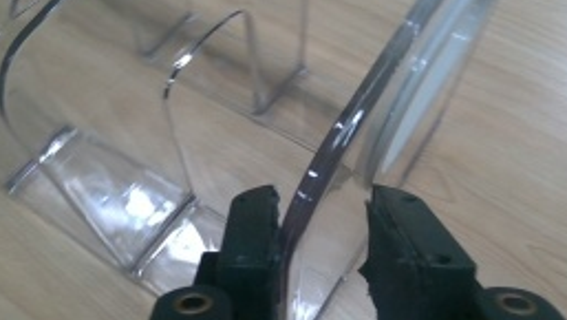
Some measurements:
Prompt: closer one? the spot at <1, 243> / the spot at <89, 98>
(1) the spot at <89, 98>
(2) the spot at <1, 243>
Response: 2

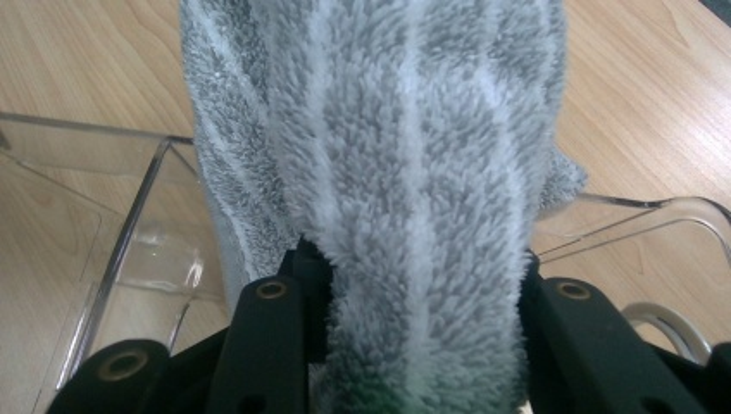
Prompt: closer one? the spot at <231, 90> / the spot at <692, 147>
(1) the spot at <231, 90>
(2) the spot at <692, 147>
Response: 1

